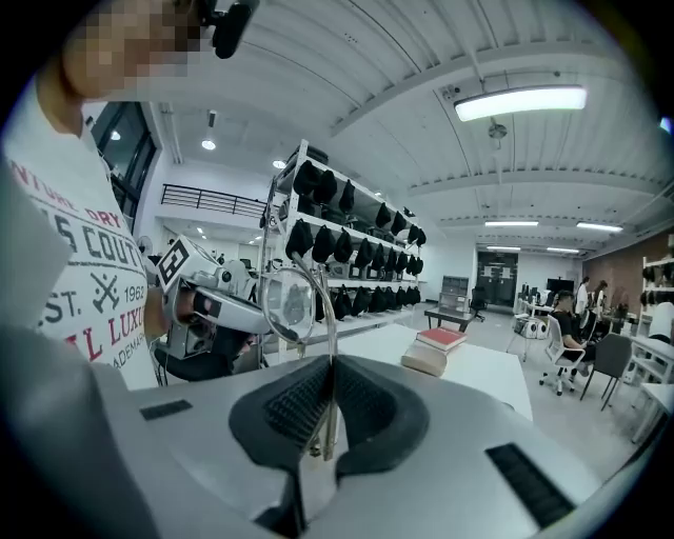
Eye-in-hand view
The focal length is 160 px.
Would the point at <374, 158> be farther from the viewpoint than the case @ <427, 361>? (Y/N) Y.
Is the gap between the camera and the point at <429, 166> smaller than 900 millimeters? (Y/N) N.
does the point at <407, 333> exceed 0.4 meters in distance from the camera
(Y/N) Y.
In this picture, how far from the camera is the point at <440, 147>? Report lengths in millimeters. 1612 millimeters.
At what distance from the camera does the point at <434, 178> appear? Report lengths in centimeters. 233.6 centimeters.
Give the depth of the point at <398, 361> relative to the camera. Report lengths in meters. 0.583 meters.
